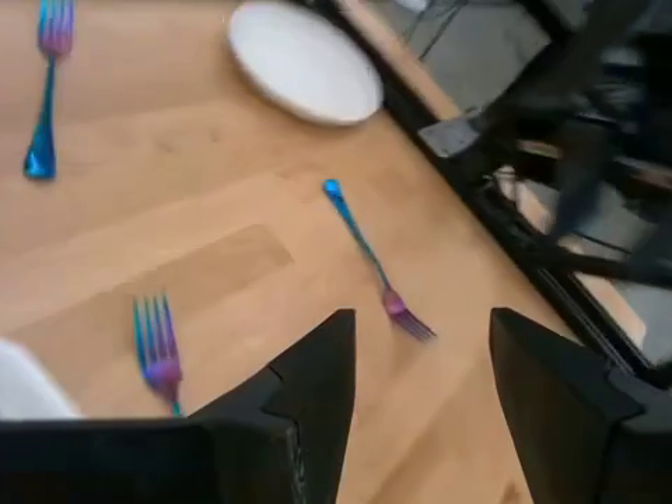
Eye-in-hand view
Is pulling the slim utensil at pixel (154, 335) to the right in the photo a way to move it away from the thin utensil at pixel (398, 310)? Answer: no
Which of the thin utensil at pixel (398, 310) or the slim utensil at pixel (154, 335) does not have the other one to its left, from the camera's view? Answer: the slim utensil
